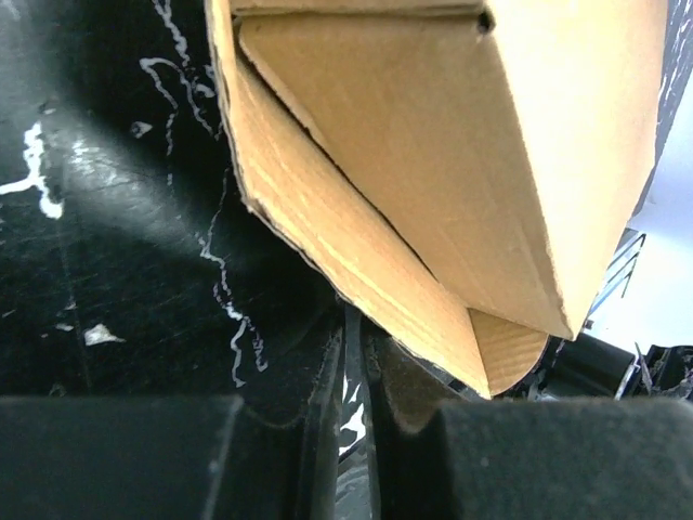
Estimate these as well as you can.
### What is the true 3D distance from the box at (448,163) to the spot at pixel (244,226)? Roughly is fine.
5 centimetres.

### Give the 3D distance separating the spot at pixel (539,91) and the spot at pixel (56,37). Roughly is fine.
8 centimetres.

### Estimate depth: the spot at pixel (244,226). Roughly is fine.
12 centimetres.

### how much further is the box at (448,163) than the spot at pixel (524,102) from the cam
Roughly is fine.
2 centimetres.

